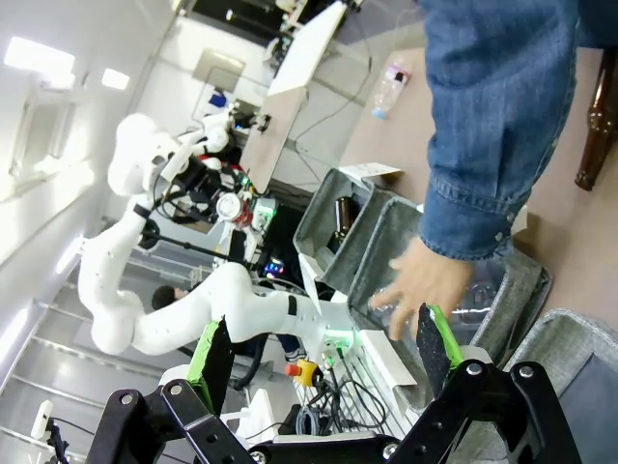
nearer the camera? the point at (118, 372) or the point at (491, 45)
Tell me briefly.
The point at (491, 45), I think.
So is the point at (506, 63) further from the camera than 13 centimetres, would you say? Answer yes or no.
yes
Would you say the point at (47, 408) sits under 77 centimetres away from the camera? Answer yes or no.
yes
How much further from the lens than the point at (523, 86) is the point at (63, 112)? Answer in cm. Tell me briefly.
Looks like 246.2 centimetres.
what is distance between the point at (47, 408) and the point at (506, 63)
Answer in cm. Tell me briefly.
74.6 centimetres
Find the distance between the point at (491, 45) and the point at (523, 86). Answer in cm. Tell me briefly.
Somewhere around 3.6 centimetres.
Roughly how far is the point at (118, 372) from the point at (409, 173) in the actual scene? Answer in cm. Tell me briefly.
My estimate is 407.9 centimetres.
